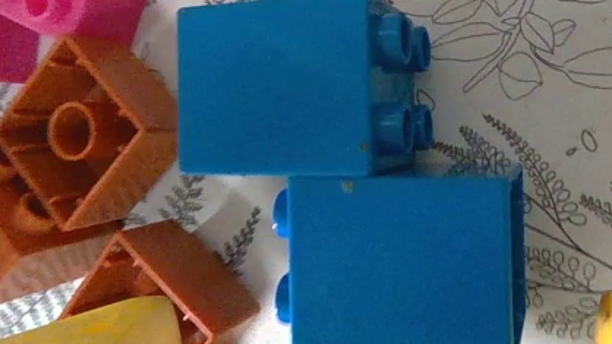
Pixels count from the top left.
Query: Nudging the small orange-brown plastic brick at (88, 131) so it sits nearer the image's vertical centre line means moving it which way, left or right?
(A) left (B) right
Result: (B) right
Query: Sweeping your eyes left to right across the picture, which one do you see second, the small orange-brown plastic brick at (88, 131) or the blue plastic brick at (296, 87)?
(A) the small orange-brown plastic brick (B) the blue plastic brick
Result: (B) the blue plastic brick
